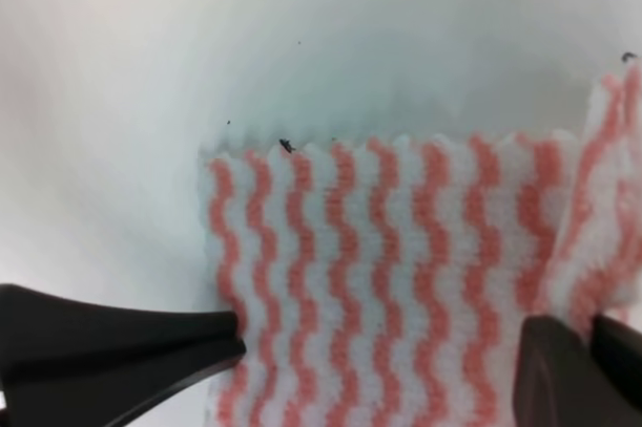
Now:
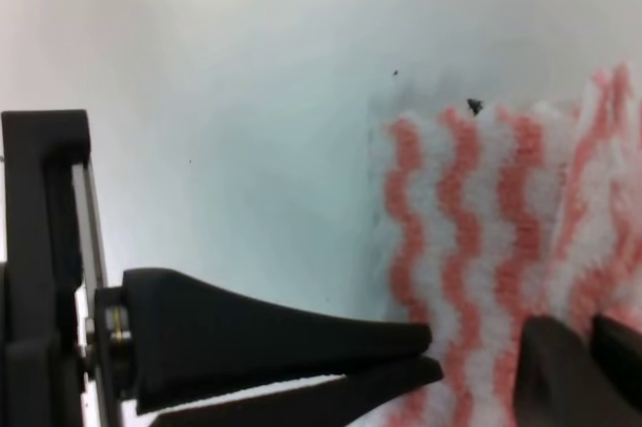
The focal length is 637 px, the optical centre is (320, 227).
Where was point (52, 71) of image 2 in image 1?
out of view
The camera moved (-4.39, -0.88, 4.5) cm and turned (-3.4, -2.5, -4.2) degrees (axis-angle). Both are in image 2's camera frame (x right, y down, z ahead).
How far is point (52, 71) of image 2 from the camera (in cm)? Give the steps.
In image 1: out of view, so can't triangulate
Depth by eye ≈ 23.0 cm
